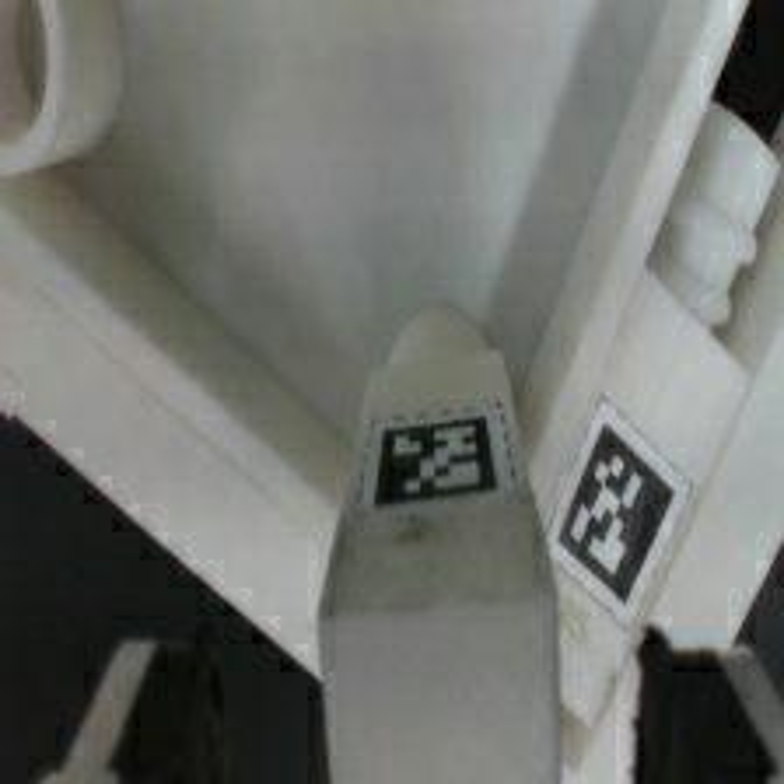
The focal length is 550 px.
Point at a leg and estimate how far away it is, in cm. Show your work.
Location: (439, 596)
Edges: (337, 547), (544, 547)
Span in pixels = 544 - 337 = 207 px
Actual span ≈ 2.9 cm
Distance = focal length * actual span / span in pixels = 550 * 2.9 / 207 = 7.7 cm
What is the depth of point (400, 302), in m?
0.153
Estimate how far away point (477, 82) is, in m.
0.143
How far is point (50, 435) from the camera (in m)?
0.138
